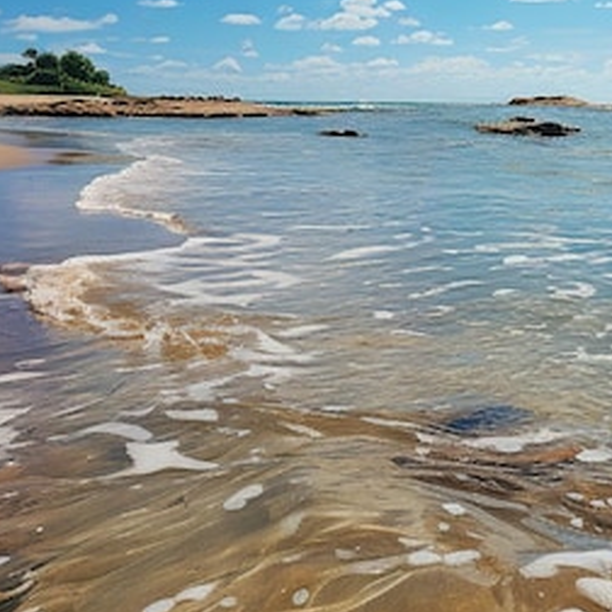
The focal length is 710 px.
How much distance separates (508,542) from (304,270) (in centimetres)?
533

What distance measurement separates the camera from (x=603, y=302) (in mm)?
6230

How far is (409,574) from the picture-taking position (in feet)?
8.32

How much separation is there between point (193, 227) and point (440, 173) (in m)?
9.81

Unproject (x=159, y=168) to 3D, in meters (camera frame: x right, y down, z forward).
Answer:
(-3.75, -3.83, 19.53)

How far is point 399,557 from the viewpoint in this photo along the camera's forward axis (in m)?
2.65

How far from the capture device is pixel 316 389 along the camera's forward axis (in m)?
4.56

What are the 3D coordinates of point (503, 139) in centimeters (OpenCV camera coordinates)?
(1043, -877, 3490)

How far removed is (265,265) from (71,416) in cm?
405

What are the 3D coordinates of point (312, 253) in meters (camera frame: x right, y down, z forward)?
(0.14, -0.69, 8.72)

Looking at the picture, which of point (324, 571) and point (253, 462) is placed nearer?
point (324, 571)

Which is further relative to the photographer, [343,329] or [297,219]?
[297,219]

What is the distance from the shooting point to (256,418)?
418 cm

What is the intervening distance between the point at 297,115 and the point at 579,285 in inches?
2435

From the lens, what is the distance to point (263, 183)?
16.5 meters

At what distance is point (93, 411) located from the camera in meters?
4.40

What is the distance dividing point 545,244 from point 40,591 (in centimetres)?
756

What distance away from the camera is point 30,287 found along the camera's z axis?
277 inches

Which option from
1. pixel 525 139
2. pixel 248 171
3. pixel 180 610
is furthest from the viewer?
pixel 525 139

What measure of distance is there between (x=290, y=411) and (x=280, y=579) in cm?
165

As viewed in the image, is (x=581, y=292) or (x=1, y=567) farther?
(x=581, y=292)

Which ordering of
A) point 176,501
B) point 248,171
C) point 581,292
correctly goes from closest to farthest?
point 176,501 → point 581,292 → point 248,171

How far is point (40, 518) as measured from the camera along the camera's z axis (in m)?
3.32
